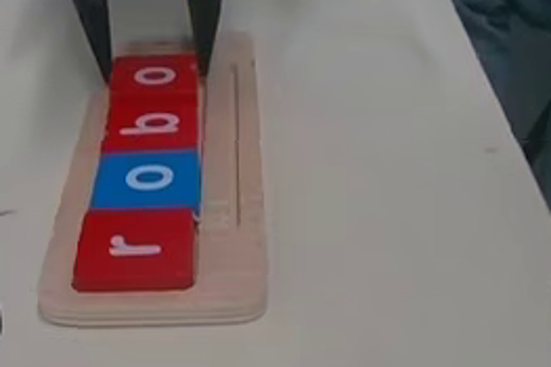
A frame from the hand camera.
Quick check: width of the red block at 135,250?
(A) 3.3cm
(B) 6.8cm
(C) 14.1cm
(A) 3.3cm
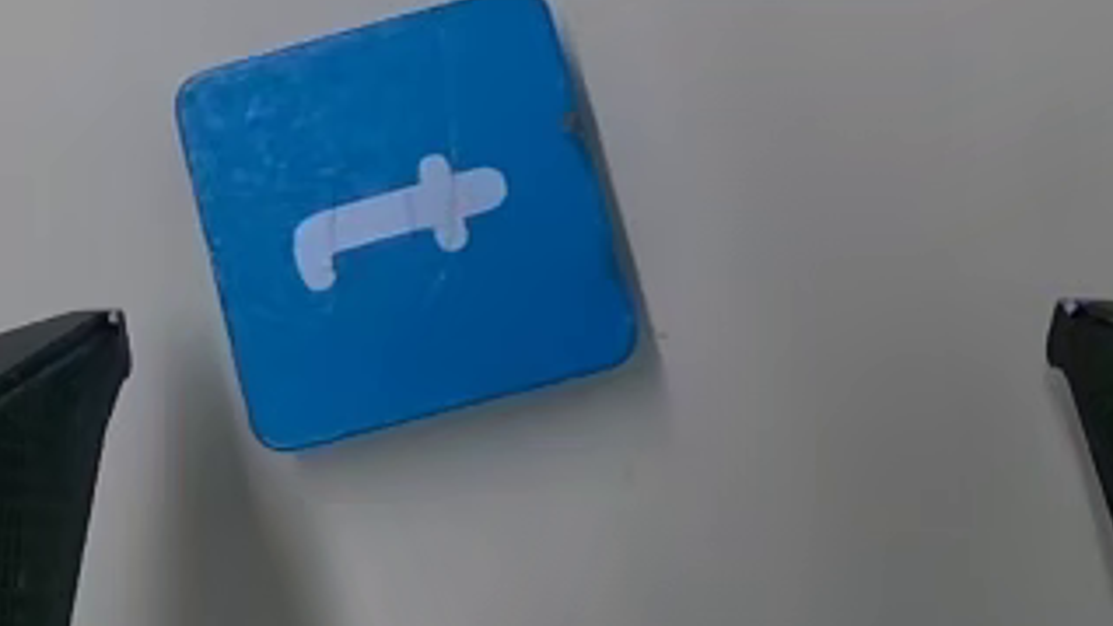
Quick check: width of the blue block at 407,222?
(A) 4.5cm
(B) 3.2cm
(B) 3.2cm
